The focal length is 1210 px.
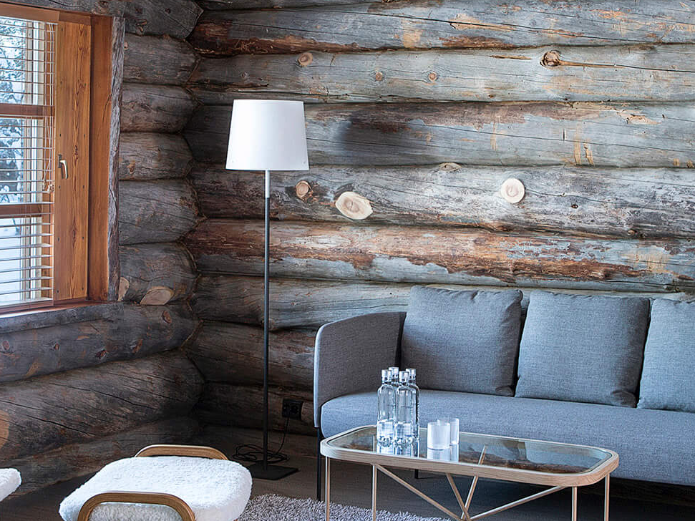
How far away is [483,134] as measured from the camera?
6.14 m

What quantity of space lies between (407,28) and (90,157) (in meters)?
1.79

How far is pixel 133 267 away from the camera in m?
6.38

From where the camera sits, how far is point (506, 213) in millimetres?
6118

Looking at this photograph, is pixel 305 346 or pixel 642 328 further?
pixel 305 346

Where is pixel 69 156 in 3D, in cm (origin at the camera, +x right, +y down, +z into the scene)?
(-143, -54, 615)

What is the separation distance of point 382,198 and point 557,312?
1175 mm

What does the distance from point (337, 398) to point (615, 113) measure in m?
1.91

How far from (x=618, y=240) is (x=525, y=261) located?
1.53ft

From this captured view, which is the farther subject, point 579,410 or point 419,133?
point 419,133

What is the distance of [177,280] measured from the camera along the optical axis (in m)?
6.72

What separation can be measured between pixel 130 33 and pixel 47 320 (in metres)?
1.59

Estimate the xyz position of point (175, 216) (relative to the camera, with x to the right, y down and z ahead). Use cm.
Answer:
(-96, -25, 670)

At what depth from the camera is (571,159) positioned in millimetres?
5985

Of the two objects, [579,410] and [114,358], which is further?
[114,358]

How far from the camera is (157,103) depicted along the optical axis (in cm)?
651

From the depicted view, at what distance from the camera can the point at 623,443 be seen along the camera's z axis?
5012mm

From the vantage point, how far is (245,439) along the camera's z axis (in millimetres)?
6758

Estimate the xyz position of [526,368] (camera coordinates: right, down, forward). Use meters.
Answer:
(0.83, 0.50, 5.72)

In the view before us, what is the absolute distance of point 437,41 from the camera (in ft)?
20.4

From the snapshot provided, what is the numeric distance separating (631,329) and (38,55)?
315 centimetres
